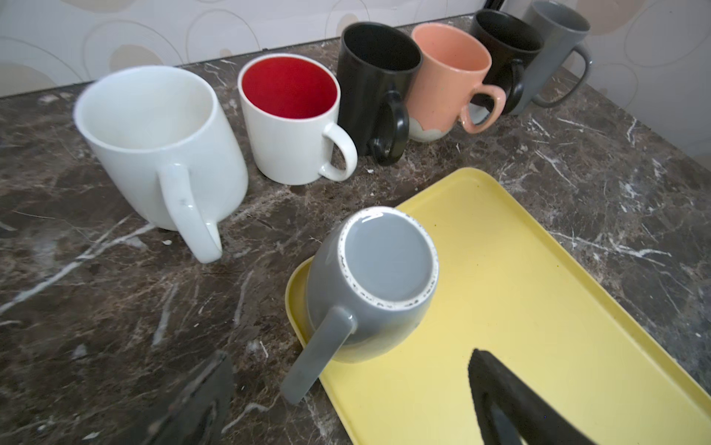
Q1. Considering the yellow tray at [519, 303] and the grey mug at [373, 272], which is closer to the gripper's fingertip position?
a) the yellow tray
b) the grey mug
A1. b

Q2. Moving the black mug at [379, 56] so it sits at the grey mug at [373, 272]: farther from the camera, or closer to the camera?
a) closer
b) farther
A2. a

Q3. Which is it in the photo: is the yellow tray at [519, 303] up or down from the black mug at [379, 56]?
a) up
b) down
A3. b

